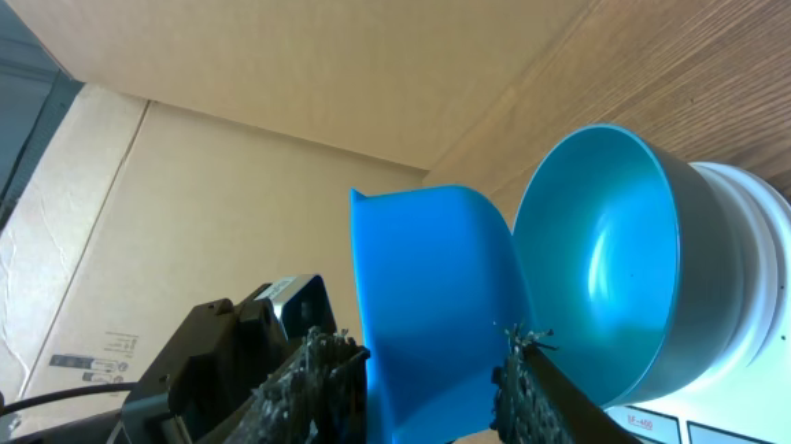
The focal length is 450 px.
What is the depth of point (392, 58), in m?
0.66
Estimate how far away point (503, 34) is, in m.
0.58
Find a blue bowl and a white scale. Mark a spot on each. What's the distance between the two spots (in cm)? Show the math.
Blue bowl: pixel (627, 245), depth ≈ 31.1 cm
White scale: pixel (760, 400), depth ≈ 22.5 cm
Difference across the image ≈ 7.6 cm
Depth difference = 31.1 - 22.5 = 8.6 cm
Total distance = √(difference across the image² + depth difference²) = √(7.6² + 8.6²) = 11.5 cm
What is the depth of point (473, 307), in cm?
10.7
